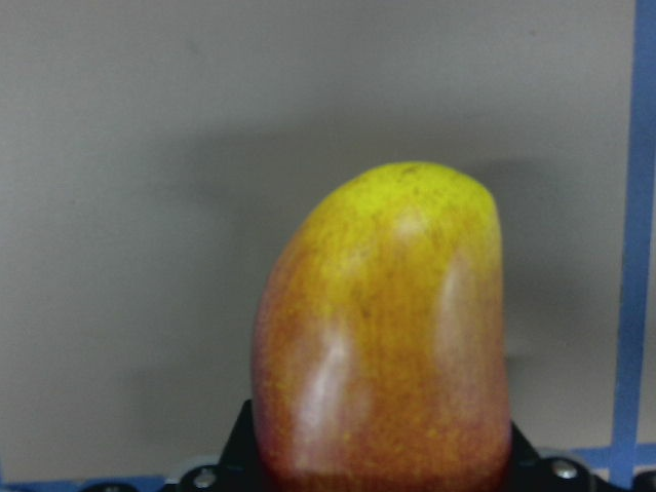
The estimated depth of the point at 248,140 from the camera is 182 millimetres.
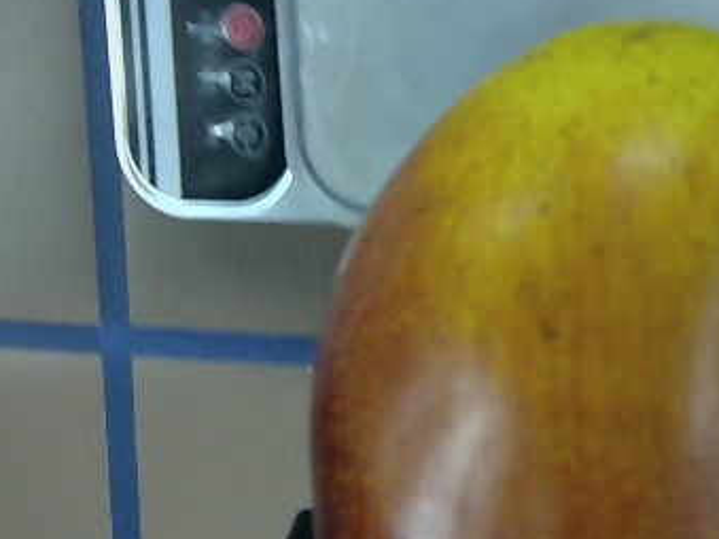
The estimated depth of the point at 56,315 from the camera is 335 millimetres.
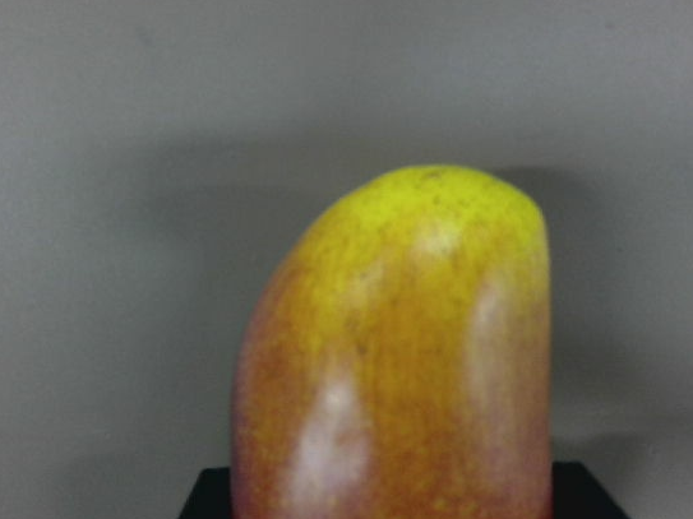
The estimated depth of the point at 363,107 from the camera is 144 millimetres.
